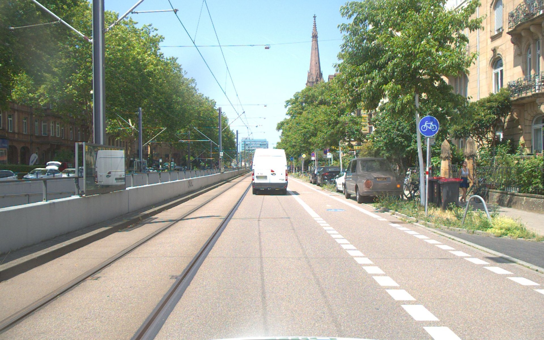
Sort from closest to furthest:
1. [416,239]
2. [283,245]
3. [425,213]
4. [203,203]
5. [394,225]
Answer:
1. [283,245]
2. [416,239]
3. [394,225]
4. [425,213]
5. [203,203]

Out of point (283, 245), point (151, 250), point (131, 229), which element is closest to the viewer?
point (151, 250)

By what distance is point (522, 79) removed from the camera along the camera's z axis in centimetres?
2546

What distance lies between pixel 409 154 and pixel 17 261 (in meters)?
24.7

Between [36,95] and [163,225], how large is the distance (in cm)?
4120

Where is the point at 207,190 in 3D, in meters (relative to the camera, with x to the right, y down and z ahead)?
(-4.40, 1.41, 29.16)

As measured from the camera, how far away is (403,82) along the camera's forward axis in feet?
51.3

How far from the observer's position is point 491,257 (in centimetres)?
832

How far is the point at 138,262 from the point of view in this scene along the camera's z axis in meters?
7.59

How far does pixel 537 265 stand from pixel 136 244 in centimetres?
750

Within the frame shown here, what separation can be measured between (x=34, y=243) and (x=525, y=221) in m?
11.9

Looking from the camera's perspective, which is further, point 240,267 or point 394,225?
point 394,225

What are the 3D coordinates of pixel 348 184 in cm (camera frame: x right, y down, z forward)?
(357, 83, 2280)

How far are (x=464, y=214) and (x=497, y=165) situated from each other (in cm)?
657

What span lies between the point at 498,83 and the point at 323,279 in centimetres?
2661

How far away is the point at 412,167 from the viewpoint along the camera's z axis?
3064 centimetres

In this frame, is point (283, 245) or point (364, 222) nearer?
point (283, 245)

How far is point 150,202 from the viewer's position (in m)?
16.6

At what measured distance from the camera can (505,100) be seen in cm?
2483

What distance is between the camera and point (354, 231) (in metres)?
11.5

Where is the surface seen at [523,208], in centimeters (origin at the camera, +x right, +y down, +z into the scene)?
(831, 132, 1539)

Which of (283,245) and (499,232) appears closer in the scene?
(283,245)

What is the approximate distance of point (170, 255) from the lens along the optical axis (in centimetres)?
815
